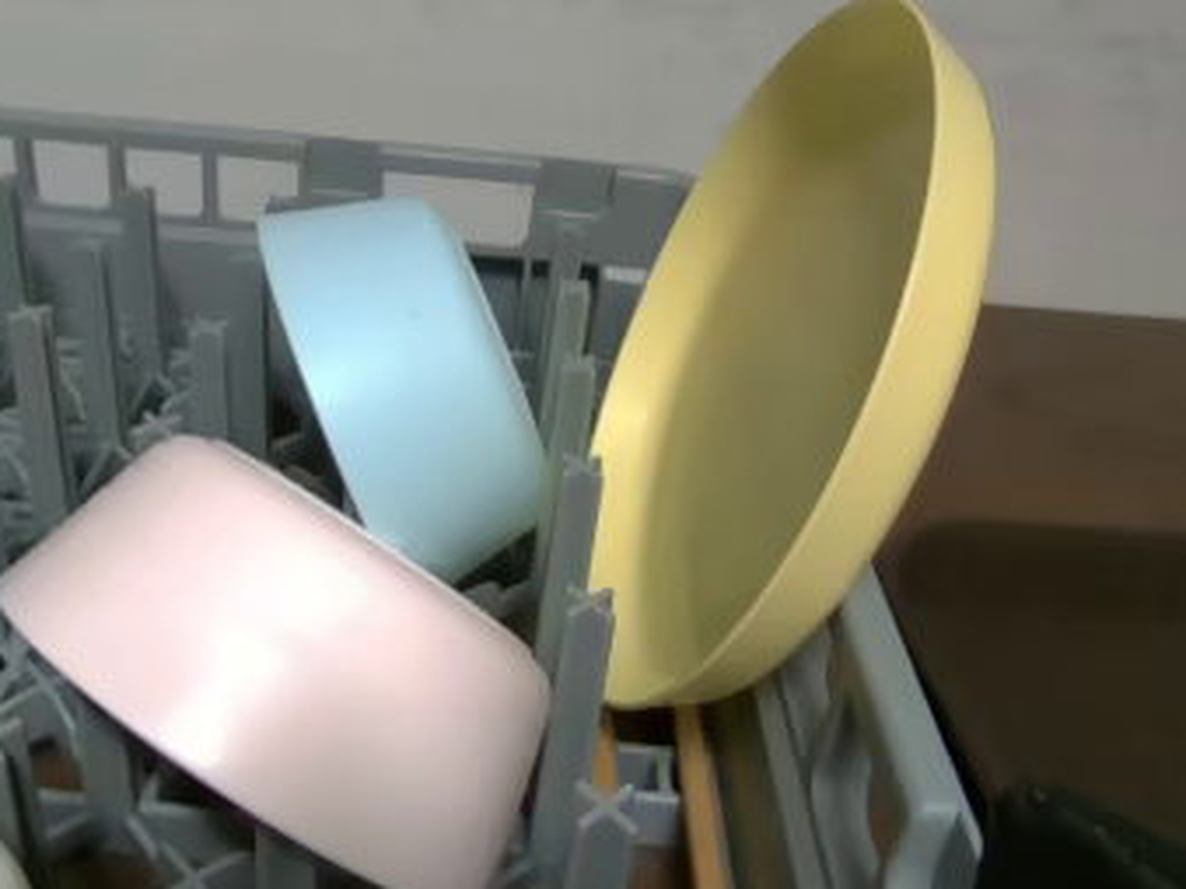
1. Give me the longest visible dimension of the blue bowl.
99 millimetres
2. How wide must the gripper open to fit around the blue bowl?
50 millimetres
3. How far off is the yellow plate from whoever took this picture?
313 millimetres
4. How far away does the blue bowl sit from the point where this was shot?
280 millimetres
